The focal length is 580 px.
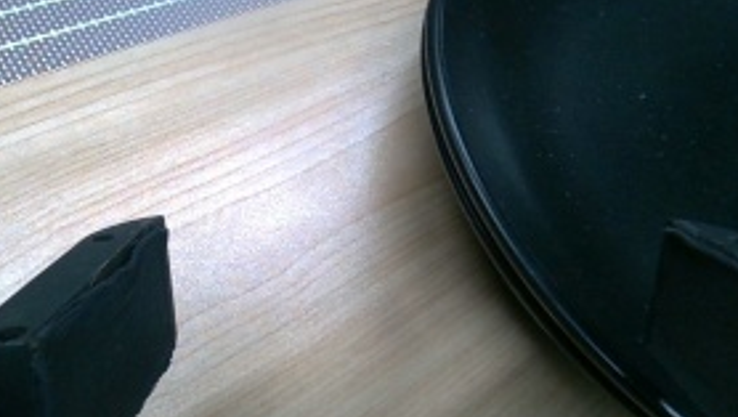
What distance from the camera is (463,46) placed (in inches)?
5.73

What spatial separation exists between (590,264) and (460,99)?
1.92 inches

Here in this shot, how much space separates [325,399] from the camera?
123mm

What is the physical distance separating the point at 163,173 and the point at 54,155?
0.03 metres

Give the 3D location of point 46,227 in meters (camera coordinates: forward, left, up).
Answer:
(0.129, 0.074, -0.004)

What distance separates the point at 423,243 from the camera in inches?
5.88

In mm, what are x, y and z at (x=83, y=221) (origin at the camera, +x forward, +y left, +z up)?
(132, 66, -3)

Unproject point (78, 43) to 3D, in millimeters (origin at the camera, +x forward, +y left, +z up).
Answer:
(159, 81, 46)

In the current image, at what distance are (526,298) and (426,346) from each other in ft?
0.09

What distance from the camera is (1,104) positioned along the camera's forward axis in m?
0.14

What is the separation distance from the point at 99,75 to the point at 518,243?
118 mm

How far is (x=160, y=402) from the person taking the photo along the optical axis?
11.6 cm

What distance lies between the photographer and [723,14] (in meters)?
0.20

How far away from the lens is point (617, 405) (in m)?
0.14

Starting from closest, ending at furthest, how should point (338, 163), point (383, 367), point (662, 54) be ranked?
point (383, 367)
point (338, 163)
point (662, 54)

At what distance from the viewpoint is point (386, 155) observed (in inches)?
6.36

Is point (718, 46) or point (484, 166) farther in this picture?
point (718, 46)

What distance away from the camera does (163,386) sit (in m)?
0.12

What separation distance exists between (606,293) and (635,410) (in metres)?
0.03

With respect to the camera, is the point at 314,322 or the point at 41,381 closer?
the point at 41,381

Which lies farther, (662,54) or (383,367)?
(662,54)

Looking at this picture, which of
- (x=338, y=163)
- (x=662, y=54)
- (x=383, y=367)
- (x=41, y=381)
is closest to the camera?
(x=41, y=381)

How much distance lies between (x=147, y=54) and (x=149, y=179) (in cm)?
4.3
